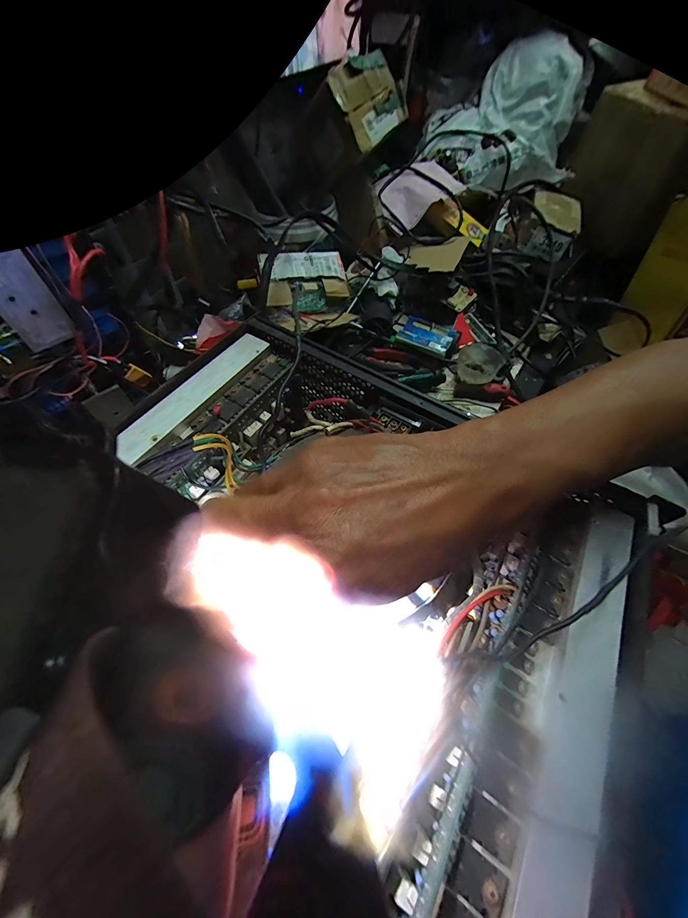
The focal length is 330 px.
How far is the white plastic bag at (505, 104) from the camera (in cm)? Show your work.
Endpoints: (430, 118), (576, 117)
Real size ≈ 25.9 cm
Size in the image = √((576 − 430)² + (118 − 117)²) = 146 px
Distance from the camera = focal length × real size / size in the image = 330 × 25.9 / 146 = 58.5 cm
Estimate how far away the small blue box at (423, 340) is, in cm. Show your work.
Endpoints: (397, 330), (456, 347)
Real size ≈ 9.5 cm
Size in the image = √((456 − 397)² + (347 − 330)²) = 61 px
Distance from the camera = focal length × real size / size in the image = 330 × 9.5 / 61 = 51.4 cm
